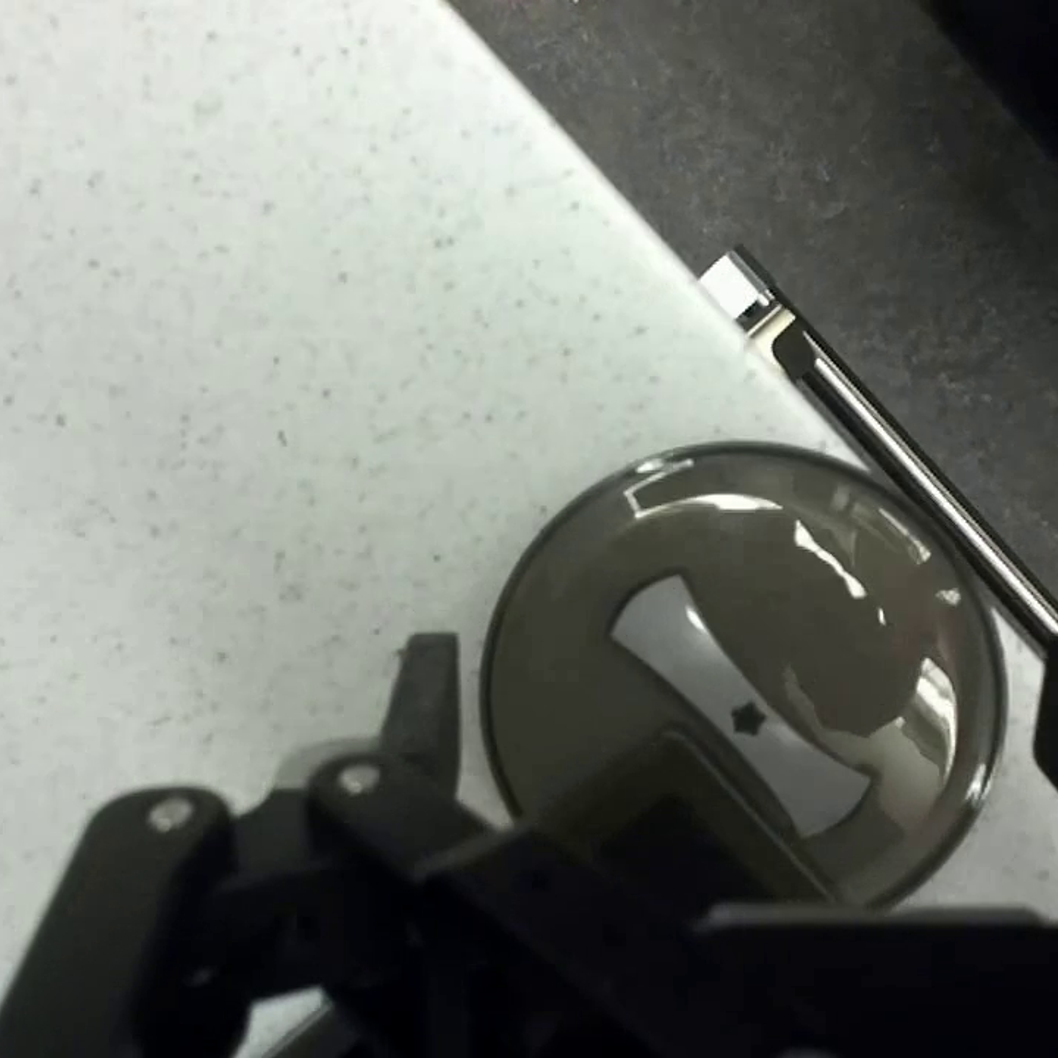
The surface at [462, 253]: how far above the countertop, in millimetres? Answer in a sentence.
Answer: It's 0 mm up.
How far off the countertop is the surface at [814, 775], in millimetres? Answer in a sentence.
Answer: It's 21 mm up.
